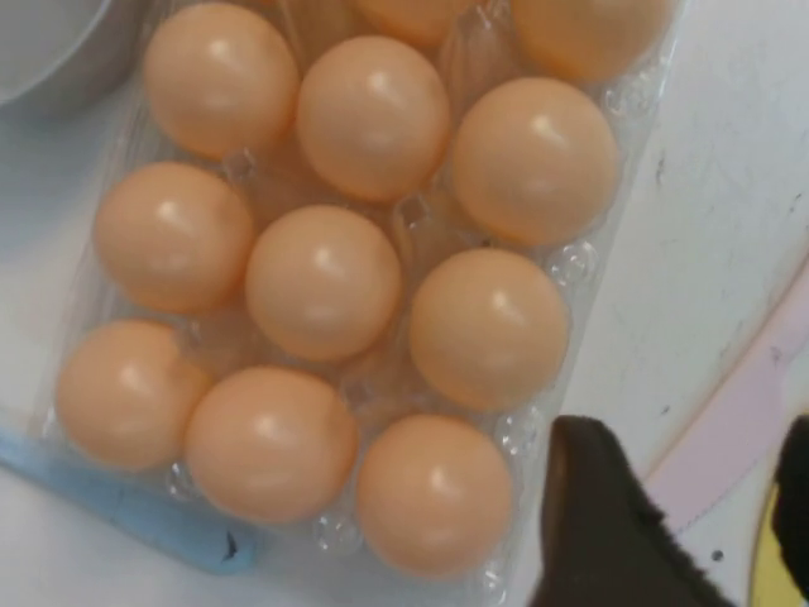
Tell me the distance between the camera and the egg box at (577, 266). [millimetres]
247 mm
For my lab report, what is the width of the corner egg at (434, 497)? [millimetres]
42 mm
